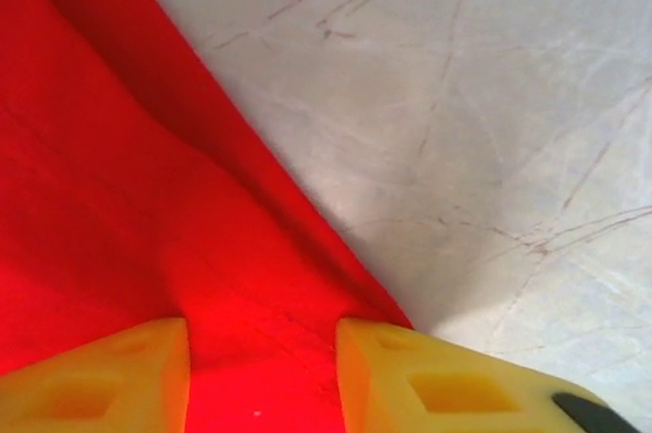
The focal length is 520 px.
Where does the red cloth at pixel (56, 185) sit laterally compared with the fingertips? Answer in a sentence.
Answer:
The left/right gap between the gripper fingers and the red cloth measures 2.8 cm left.
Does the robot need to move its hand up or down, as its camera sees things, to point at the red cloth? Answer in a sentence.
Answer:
As shown by the wrist cam, the gripper reaches the red cloth in aim by moving up.
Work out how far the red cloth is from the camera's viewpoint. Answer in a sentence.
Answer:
The red cloth has a depth from the camera of 6.9 cm.
